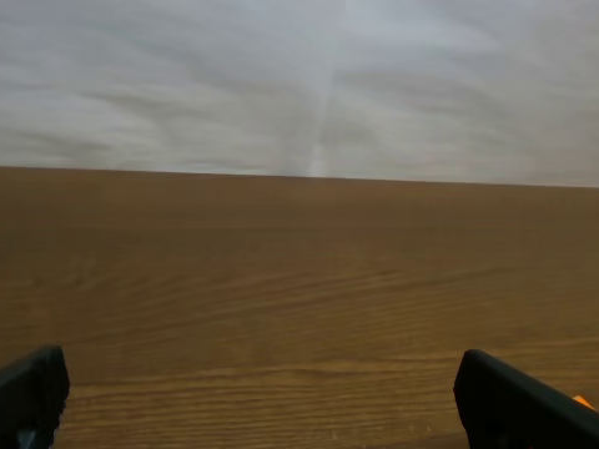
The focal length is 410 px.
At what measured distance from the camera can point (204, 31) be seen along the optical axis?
0.525m

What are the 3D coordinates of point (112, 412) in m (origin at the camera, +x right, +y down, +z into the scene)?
(-0.126, 0.127, 0.260)

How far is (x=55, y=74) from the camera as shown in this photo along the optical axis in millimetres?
495

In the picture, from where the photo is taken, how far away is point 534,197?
2.577ft

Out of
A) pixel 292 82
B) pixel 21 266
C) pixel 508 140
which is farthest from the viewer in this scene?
pixel 508 140

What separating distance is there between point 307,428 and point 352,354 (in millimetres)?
86

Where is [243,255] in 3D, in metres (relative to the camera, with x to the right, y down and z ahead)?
(-0.063, 0.034, 0.450)

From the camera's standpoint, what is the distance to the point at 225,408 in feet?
0.923

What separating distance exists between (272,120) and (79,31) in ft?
0.933

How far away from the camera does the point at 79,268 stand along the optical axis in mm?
377

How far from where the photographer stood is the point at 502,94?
0.706 metres

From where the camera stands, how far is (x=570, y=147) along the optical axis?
2.664 feet

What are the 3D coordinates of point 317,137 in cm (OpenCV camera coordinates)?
(2.7, -13.8, 65.2)

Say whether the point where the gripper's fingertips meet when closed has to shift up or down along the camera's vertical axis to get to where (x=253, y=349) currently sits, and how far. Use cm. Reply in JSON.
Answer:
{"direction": "down", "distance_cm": 6.8}

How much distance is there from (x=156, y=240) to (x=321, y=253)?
0.191m

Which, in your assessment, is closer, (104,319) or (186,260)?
(104,319)

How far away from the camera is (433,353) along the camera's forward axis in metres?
0.372

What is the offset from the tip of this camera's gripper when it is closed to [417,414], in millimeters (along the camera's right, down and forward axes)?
(97, 107, 215)

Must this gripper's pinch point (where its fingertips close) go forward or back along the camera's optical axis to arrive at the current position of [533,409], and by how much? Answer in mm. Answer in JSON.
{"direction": "back", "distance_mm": 23}

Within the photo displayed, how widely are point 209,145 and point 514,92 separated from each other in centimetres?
51.6

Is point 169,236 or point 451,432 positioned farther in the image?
point 169,236

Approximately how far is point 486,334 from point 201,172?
1.447ft

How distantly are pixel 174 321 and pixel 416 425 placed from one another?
0.208m

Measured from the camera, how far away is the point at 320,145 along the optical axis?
66.2cm

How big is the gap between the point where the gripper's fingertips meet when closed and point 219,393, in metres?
0.219

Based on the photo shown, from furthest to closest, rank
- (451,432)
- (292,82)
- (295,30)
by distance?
(292,82) → (295,30) → (451,432)
